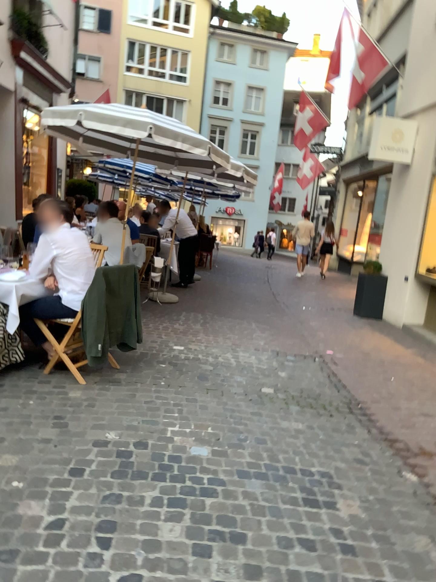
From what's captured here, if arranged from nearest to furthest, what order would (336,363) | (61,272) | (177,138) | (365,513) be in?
(365,513) → (61,272) → (177,138) → (336,363)

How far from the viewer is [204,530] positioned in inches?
82.5

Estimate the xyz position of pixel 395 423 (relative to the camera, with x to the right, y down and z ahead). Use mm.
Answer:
(1337, 1037, 3645)

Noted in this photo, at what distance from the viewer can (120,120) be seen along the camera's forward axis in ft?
14.0

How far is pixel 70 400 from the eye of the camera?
10.7 ft

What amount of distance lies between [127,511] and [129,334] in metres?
2.00

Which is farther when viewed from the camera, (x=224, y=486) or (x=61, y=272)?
(x=61, y=272)

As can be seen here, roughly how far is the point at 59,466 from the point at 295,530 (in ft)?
3.91

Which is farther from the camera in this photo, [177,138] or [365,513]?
[177,138]

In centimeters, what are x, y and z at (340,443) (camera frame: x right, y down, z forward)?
(81, 104, 318)

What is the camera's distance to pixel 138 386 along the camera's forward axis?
3619 mm

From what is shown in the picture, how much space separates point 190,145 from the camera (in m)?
4.51

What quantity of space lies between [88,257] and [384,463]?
2.59 meters

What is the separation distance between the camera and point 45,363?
12.4 ft

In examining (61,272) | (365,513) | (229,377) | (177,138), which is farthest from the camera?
(177,138)

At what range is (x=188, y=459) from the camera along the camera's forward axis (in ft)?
8.73

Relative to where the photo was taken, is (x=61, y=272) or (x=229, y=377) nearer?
(x=61, y=272)

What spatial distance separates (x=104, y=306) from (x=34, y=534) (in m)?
1.92

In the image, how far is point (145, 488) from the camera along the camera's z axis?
2.33 meters

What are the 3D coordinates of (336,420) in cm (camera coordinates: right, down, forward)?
(87, 99, 356)

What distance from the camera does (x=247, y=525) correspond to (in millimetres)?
2174

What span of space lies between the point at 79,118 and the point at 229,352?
261 cm

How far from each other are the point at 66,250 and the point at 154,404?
54.0 inches
